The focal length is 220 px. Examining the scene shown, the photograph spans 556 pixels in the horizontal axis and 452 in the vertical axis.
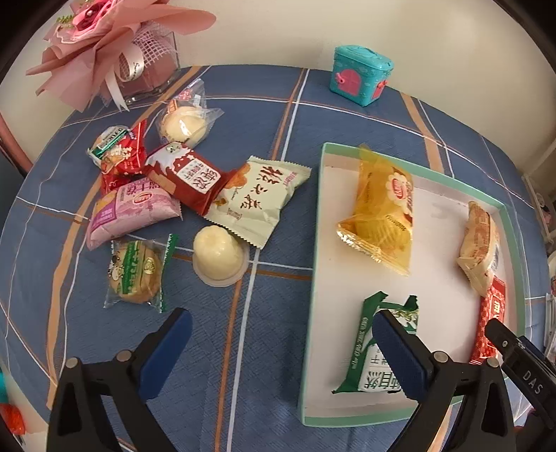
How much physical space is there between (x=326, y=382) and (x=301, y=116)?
11.35 inches

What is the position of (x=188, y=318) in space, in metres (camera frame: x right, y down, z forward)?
(-0.043, 0.043, 0.091)

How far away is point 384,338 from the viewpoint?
83 millimetres

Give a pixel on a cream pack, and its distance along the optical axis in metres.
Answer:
(255, 202), 0.178 metres

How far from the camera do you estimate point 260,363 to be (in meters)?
0.136

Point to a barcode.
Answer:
(479,244)

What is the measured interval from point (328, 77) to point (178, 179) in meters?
0.341

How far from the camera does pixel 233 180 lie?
188 millimetres

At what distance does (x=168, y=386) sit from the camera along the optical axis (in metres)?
0.121

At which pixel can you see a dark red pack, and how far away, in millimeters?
[191,177], 170 millimeters

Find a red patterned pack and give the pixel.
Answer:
[491,315]

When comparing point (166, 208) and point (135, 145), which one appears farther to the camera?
point (135, 145)

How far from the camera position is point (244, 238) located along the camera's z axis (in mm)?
167

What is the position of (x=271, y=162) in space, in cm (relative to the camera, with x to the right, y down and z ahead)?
(-0.6, -6.2, 20.6)

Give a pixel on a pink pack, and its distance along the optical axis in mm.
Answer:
[131, 213], 156 mm

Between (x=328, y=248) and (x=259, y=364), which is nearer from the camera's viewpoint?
(x=259, y=364)

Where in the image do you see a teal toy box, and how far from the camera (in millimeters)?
[361,75], 243 millimeters

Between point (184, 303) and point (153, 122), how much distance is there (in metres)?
0.267

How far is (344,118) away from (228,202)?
20.0cm

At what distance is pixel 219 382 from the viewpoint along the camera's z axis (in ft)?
0.418

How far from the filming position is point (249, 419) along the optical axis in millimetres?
113

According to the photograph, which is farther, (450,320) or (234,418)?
(450,320)

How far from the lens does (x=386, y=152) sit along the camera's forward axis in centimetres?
23.4
